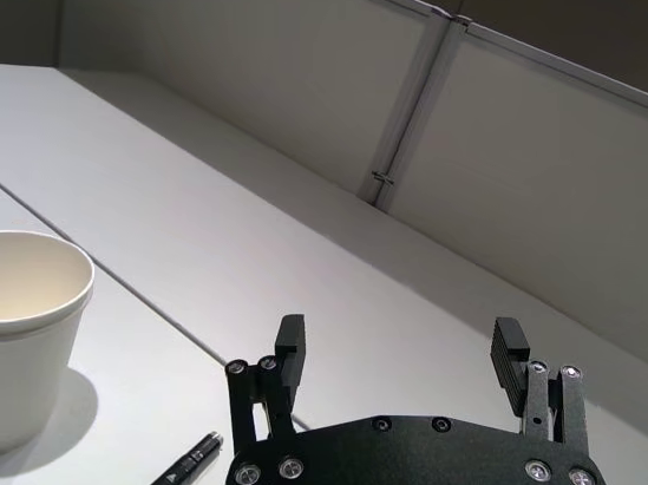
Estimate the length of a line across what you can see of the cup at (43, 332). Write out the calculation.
Real size ≈ 13.7 cm
Opposite edges: (43, 235), (43, 427)
Apparent size = 427 - 235 = 192 px
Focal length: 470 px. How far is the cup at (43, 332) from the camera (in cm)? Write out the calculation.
Distance = focal length · real size / apparent size = 470 · 13.7 / 192 = 33.5 cm
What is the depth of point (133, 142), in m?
0.790
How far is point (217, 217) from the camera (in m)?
0.677
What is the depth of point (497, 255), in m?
0.843
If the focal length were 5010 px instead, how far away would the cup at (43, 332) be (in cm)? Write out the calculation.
Distance = focal length · real size / apparent size = 5010 · 13.7 / 192 = 357.5 cm
